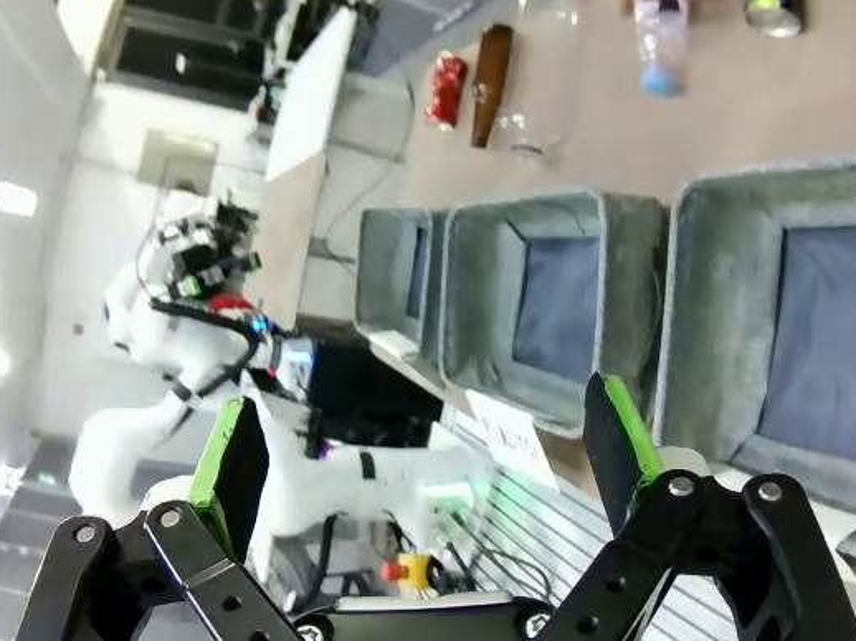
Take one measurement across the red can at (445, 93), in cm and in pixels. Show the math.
Physical size: about 13.1 cm
Edges: (439, 127), (454, 55)
Apparent size = sqrt((454 - 439)^2 + (127 - 55)^2) = 74 px
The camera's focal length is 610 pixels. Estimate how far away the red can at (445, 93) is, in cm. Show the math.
Distance = focal length * physical size / apparent size = 610 * 13.1 / 74 = 108.0 cm
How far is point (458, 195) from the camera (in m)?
0.974
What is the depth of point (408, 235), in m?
1.075
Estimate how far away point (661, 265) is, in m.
0.505
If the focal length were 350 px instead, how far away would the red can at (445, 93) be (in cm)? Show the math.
Distance = focal length * physical size / apparent size = 350 * 13.1 / 74 = 62.0 cm
